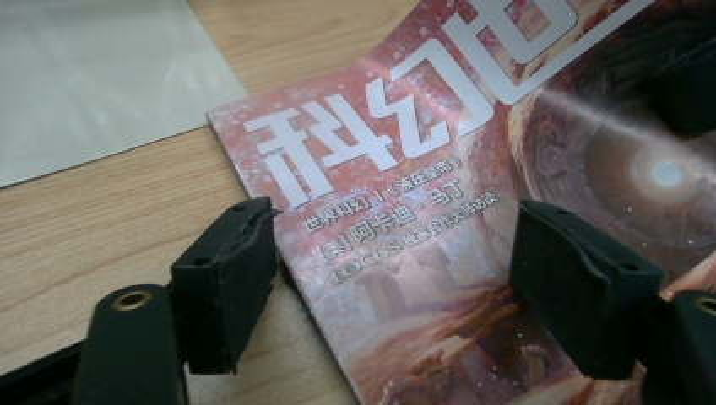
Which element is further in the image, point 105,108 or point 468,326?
point 105,108

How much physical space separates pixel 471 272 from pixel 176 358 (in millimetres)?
75

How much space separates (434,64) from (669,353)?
0.118 meters

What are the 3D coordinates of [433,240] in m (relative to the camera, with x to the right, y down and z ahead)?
(0.022, 0.011, 0.109)

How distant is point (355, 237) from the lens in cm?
10.9

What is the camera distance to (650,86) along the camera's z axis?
0.114 meters

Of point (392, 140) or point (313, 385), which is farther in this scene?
point (392, 140)

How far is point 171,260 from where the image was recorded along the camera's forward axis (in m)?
0.103

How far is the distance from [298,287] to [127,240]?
2.05 inches

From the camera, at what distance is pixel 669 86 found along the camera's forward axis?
0.111 m

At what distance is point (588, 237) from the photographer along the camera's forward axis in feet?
0.242

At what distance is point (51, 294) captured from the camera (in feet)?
0.310

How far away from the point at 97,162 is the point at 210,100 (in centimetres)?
4.5

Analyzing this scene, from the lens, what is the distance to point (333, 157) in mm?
125

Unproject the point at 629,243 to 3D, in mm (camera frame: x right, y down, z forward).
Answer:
(75, 11, 100)

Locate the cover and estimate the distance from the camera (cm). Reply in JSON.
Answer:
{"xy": [423, 211], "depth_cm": 11.5}

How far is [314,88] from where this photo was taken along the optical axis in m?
0.145

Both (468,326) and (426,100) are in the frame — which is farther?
(426,100)
